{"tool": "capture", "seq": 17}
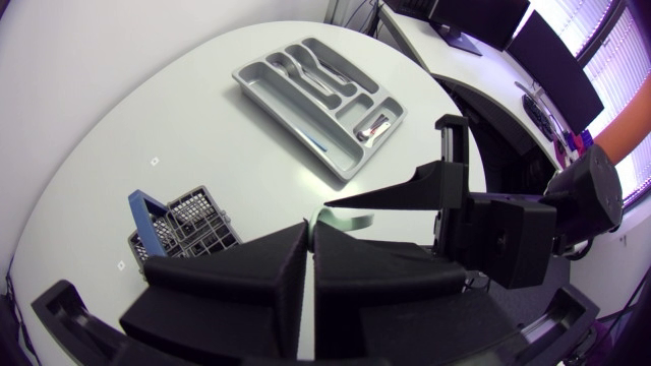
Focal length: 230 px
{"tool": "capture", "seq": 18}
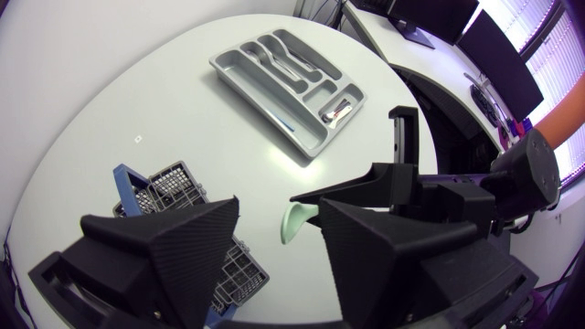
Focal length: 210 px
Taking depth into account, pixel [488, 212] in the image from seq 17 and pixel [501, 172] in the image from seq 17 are 91.6 inches apart.
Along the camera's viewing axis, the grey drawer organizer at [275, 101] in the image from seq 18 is 20.4 inches out.
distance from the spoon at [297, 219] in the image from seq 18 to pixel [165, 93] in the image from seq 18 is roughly 19.6 inches
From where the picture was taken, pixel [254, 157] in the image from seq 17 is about 18.1 inches away.
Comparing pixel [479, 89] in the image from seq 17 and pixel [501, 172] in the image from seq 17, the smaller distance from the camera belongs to pixel [479, 89] in the image from seq 17.
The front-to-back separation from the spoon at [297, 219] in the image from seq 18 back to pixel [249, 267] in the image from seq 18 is 3.9 inches.
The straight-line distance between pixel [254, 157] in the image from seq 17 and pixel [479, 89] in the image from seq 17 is 38.8 inches.
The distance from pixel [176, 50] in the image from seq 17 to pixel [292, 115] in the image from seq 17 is 17.4 inches.
